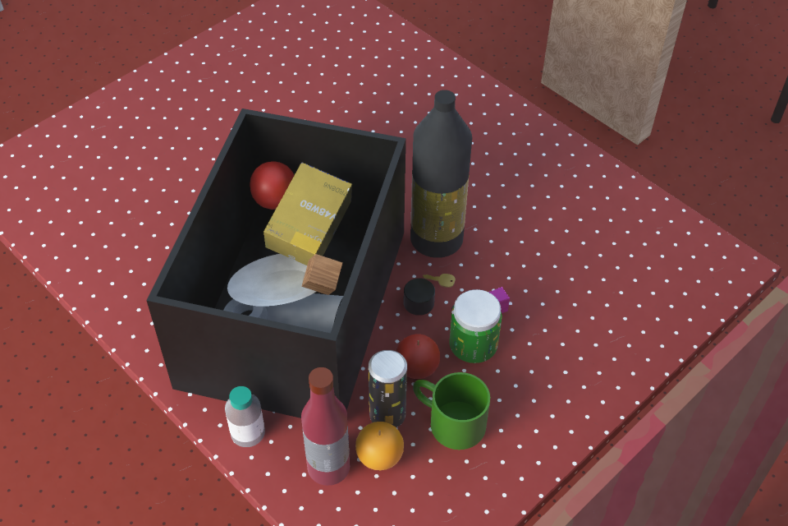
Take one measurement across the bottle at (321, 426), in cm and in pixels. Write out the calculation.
True span ≈ 5.8 cm
Endpoints: (302, 428), (347, 424)
Span in the image = √((347 − 302)² + (428 − 424)²) = 45 px
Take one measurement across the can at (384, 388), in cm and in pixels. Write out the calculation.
True span ≈ 5.1 cm
Endpoints: (368, 388), (405, 388)
Span in the image = 405 − 368 = 37 px
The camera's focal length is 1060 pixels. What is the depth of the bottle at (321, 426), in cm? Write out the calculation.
Distance from the camera = focal length × true span / span in the image = 1060 × 5.8 / 45 = 136.6 cm
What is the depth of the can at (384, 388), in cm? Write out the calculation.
Distance from the camera = focal length × true span / span in the image = 1060 × 5.1 / 37 = 146.1 cm
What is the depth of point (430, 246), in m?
1.705
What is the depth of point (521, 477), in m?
1.479
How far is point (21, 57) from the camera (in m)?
3.237
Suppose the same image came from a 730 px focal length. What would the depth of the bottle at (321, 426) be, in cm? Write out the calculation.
Distance from the camera = focal length × true span / span in the image = 730 × 5.8 / 45 = 94.1 cm
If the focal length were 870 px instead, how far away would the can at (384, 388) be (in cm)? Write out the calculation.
Distance from the camera = focal length × true span / span in the image = 870 × 5.1 / 37 = 119.9 cm
